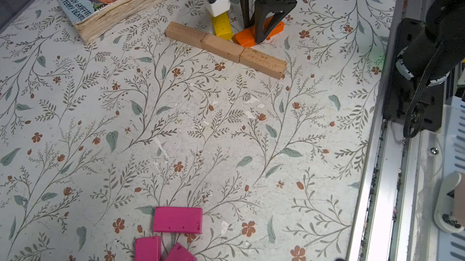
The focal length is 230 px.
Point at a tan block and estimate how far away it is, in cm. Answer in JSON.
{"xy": [267, 64], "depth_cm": 37.3}
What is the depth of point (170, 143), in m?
0.345
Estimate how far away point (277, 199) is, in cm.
30.1
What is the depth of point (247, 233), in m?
0.287
